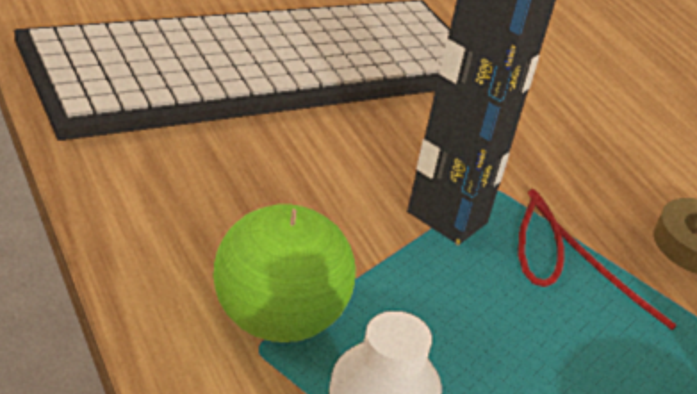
distance the spot at column 321, row 100 and the keyboard near column 229, row 65
Give it in meters. A rough figure will do. Reply in plain English. Approximately 0.08 meters.
Compute the depth of the spot at column 669, row 255 in camera coordinates. Give it in meters. A rough figure will do. Reply in plain English. Maybe 0.68 meters.
Give me the direct distance from the spot at column 236, row 270 to the spot at column 510, row 102. Give it in meters. A rough figure will do. Reply in plain English. It comes to 0.20 meters.
Camera-to-spot at column 510, row 102 range (meters)? A rough figure will do. Reply in plain English. Depth: 0.60 meters.
Depth estimate for the keyboard near column 229, row 65, please. Give it in meters. A rough figure will do. Reply in plain English. It's roughly 0.77 meters from the lens.
Can you tell how far the spot at column 236, row 270 is from the camera (meters)? A rough figure will do. Reply in plain English. Somewhere near 0.54 meters.
Find the depth of the spot at column 369, row 266. Give it in meters. A rough figure will do. Reply in plain English. The spot at column 369, row 266 sits about 0.64 meters away.
Give the depth of the spot at column 350, row 268 relative to the camera. Give it in meters. A rough figure will do. Reply in plain English. Looks like 0.55 meters.
